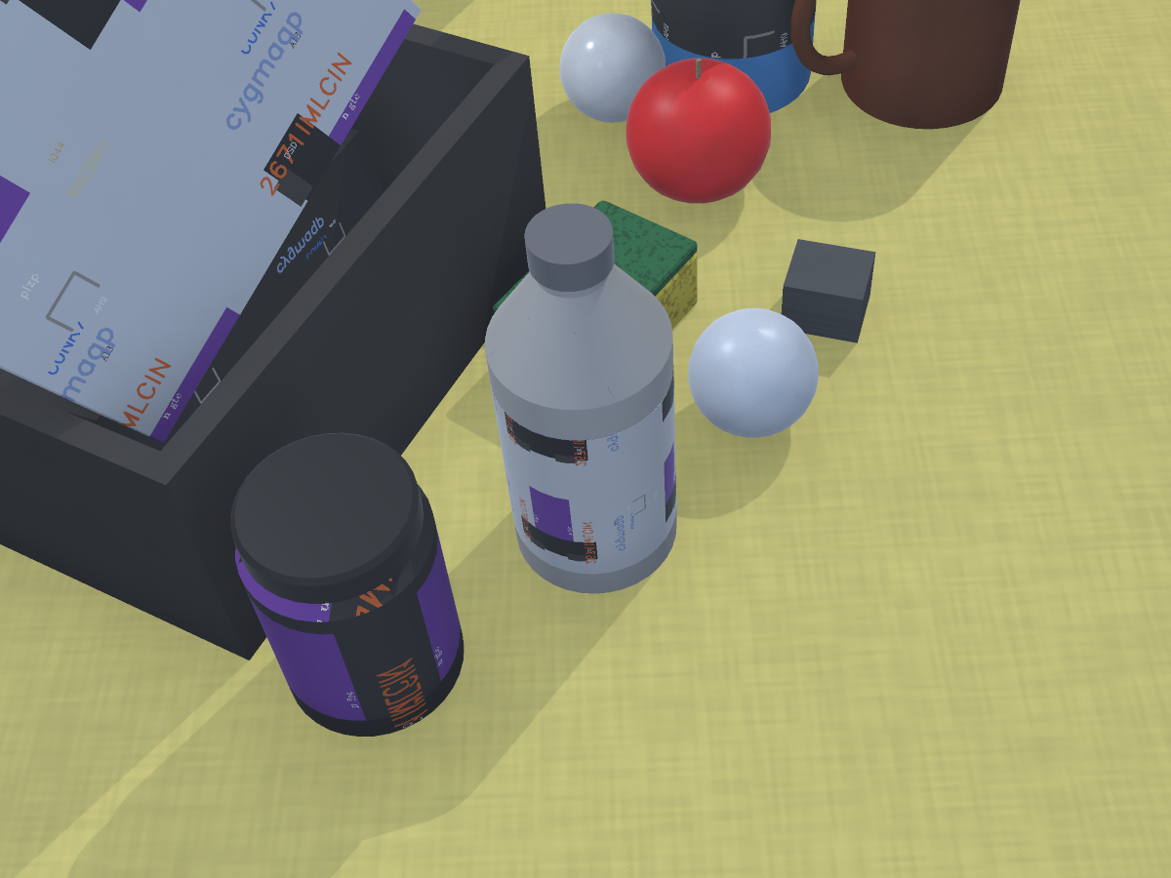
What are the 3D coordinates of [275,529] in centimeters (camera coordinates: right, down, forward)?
(-10.6, 3.1, 50.2)

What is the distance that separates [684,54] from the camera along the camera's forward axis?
77.0cm

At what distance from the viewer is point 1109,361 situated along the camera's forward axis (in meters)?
0.670

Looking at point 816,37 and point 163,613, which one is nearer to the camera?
point 163,613

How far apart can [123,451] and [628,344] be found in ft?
0.597

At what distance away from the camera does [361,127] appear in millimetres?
717

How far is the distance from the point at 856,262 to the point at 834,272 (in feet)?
0.039

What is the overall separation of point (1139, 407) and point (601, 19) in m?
0.334

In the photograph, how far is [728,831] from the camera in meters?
0.540

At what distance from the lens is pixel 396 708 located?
555mm

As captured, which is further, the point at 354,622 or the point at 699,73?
the point at 699,73

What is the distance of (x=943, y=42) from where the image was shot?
28.92 inches

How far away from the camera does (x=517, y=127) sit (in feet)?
2.152

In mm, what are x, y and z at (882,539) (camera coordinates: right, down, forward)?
(125, 43, 616)

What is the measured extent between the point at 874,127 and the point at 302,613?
43.9 centimetres

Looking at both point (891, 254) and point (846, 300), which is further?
point (891, 254)

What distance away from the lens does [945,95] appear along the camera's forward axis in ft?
2.494
